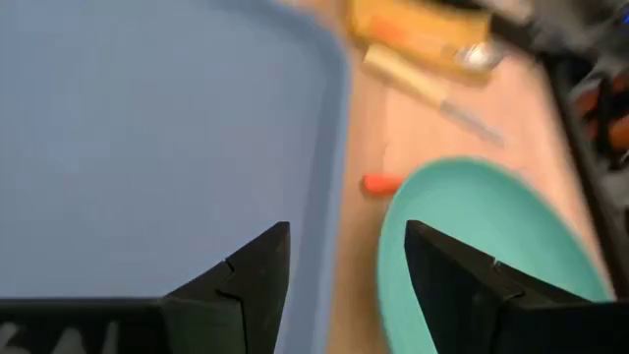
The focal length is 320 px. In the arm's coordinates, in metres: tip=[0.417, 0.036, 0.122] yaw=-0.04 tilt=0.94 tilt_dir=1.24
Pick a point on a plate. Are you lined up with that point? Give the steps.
Plate: pixel (472, 226)
Where the gripper would land if lowered straight down: (266, 293)
Offset right in the picture ≈ 0.188 m
Offset up in the picture ≈ 0.071 m
Picture right, in the arm's axes = (cos(yaw), sin(yaw)) = (cos(-0.04), sin(-0.04)) = (0.999, -0.040)
Picture up, in the arm's axes = (-sin(yaw), cos(yaw)) = (0.040, 0.999)
Move = offset right × picture right + offset up × picture up = 0.188 × (0.999, -0.040) + 0.071 × (0.040, 0.999) = (0.191, 0.063) m
New position = tip + move = (0.417, 0.036) + (0.191, 0.063) = (0.608, 0.099) m
Distance to move = √(0.191² + 0.063²) = 0.201 m
Lined up (within 0.02 m)? 0.201 ≥ 0.02, so no
